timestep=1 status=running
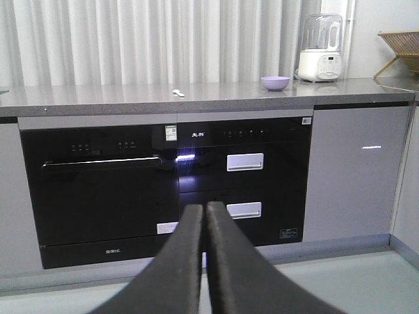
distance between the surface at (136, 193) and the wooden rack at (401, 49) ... 168 cm
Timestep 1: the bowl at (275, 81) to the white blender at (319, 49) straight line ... 50 cm
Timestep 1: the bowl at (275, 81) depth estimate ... 145 cm
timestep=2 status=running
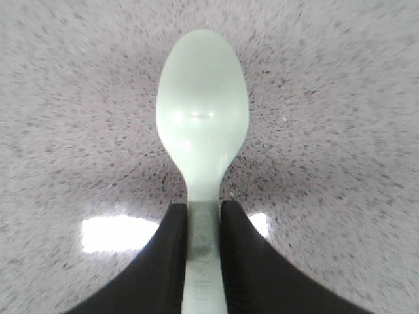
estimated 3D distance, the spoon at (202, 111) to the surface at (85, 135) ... 13 cm
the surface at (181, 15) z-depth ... 22 cm
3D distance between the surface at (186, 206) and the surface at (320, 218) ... 13 cm
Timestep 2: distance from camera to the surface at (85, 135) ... 22 cm
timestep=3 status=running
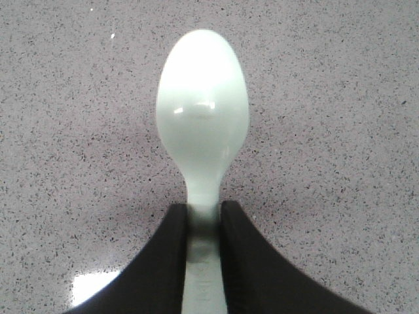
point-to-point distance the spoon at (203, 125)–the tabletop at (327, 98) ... 26 cm
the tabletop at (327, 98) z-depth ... 33 cm
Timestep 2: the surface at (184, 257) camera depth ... 10 cm
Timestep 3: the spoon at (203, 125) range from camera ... 11 cm
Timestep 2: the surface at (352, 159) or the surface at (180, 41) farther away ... The surface at (352, 159)
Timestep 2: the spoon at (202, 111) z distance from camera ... 11 cm
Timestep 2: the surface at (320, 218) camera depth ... 22 cm
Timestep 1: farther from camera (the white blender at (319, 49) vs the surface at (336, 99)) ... The white blender at (319, 49)
